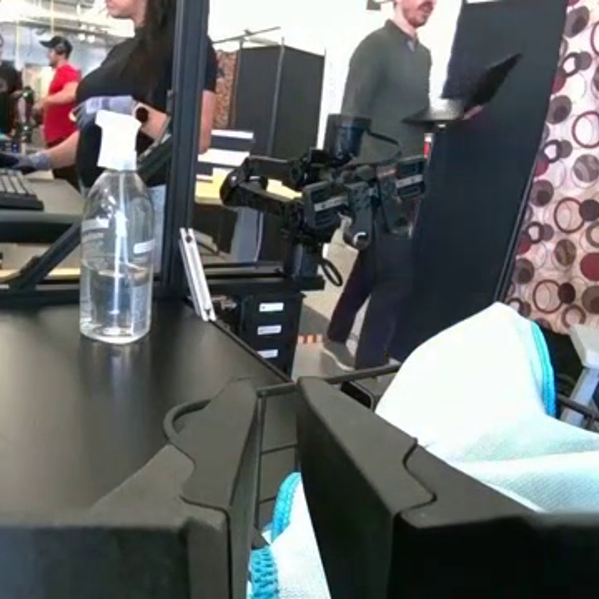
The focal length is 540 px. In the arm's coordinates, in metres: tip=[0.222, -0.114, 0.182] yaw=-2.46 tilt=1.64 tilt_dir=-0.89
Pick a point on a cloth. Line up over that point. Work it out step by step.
Cloth: at (466, 400)
Spot straight below the gripper: below the picture
Error right in the picture ≈ 0.121 m
Error up in the picture ≈ 0.152 m
Picture right, in the arm's axes = (cos(yaw), sin(yaw)) = (cos(-2.46), sin(-2.46)) = (-0.777, -0.630)
Picture up, in the arm's axes = (-sin(yaw), cos(yaw)) = (0.630, -0.777)
Move = error right × picture right + error up × picture up = 0.121 × (-0.777, -0.630) + 0.152 × (0.630, -0.777) = (0.002, -0.194) m
Goal = tip + move = (0.222, -0.114) + (0.002, -0.194) = (0.224, -0.308) m
Length of the move = √(0.002² + (-0.194)²) = 0.194 m
Lined up before moving (within 0.02 m)? 0.194 ≥ 0.02, so no
